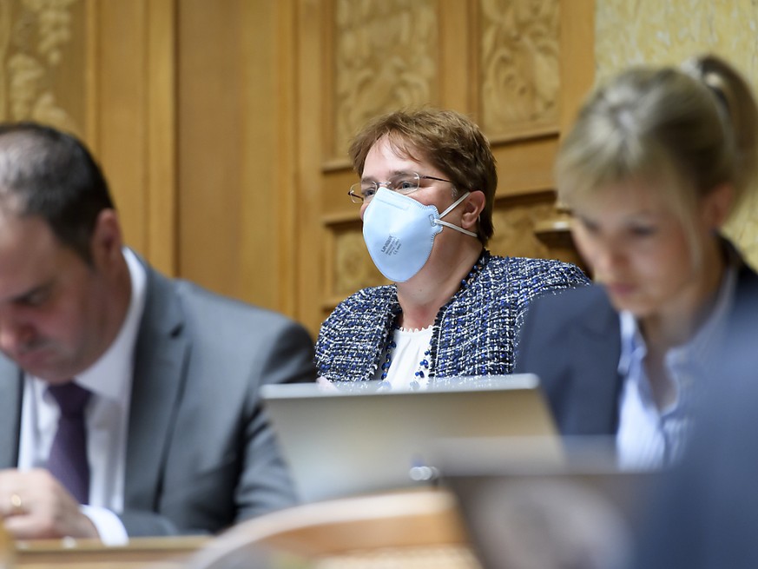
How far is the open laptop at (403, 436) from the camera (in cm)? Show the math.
Endpoints: (278, 444), (555, 427)
Real size ≈ 33.1 cm
Size in pixels = √((555 − 278)² + (444 − 427)²) = 278 px
Focal length ≈ 5020 px
Distance = focal length × real size ÷ size in pixels = 5020 × 33.1 ÷ 278 = 597.7 cm
